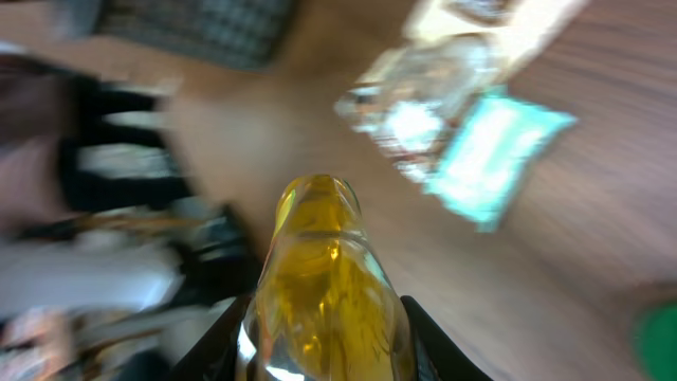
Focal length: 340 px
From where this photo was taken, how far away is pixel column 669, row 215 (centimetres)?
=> It's 26.4 centimetres away.
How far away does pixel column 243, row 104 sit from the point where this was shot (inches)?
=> Looks like 24.8 inches.
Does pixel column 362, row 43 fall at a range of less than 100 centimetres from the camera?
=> yep
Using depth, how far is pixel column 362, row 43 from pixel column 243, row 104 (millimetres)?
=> approx 265 millimetres
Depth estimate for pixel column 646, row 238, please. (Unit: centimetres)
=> 27.1 centimetres from the camera.
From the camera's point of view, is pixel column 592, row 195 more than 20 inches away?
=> nope
